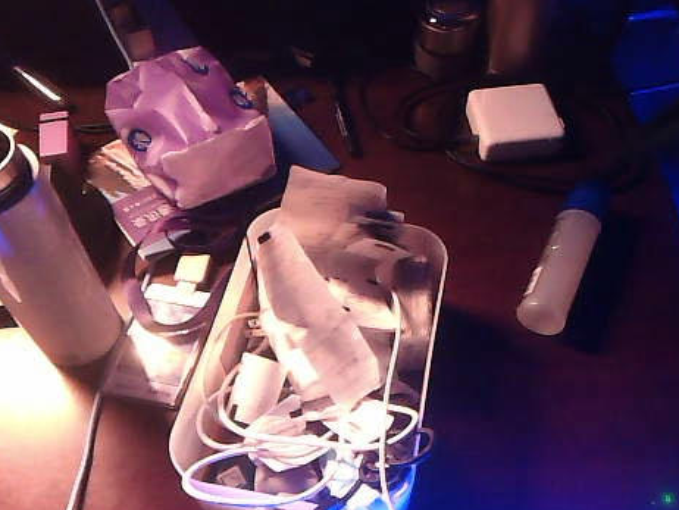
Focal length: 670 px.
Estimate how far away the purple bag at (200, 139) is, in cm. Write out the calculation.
Actual size ≈ 14.1 cm
Endpoints: (146, 60), (236, 190)
Apparent size = √((236 - 146)² + (190 - 60)²) = 158 px
Depth = focal length × actual size / apparent size = 670 × 14.1 / 158 = 59.8 cm
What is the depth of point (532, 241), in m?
0.597
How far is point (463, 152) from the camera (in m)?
0.652
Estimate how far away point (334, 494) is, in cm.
39.5
